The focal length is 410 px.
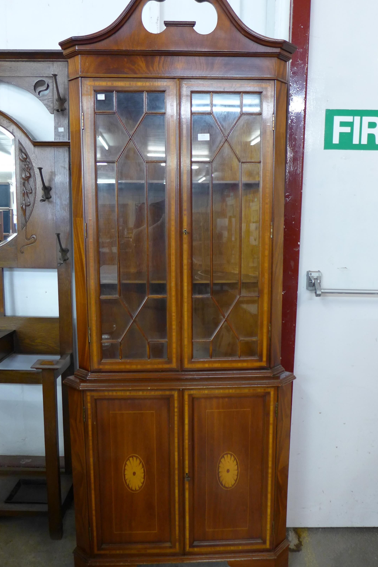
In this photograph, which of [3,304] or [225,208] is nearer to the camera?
[225,208]

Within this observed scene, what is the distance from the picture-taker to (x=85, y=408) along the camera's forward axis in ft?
5.58

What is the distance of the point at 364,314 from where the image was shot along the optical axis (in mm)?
2066

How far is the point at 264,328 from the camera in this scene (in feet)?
5.65

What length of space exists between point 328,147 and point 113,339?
1.34 metres

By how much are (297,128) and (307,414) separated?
1414 millimetres

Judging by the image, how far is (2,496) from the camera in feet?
7.18

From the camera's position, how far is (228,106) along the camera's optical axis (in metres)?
1.62

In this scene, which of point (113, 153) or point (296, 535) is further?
point (296, 535)

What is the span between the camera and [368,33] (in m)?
1.92

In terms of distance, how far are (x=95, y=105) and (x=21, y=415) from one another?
184 centimetres

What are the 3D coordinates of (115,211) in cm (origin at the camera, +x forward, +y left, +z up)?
(166, 29, 29)

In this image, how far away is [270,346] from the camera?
1726 millimetres

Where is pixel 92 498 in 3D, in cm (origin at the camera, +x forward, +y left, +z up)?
(175, 42, -92)

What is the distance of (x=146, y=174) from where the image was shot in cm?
164

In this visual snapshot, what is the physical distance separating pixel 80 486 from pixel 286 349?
1.13 metres

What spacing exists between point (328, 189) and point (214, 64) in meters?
0.80

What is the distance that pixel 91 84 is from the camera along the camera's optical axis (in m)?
1.58

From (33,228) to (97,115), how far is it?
2.69ft

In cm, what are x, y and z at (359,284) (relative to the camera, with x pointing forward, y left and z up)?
(205, -85, -1)

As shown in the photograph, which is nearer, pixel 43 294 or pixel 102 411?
pixel 102 411
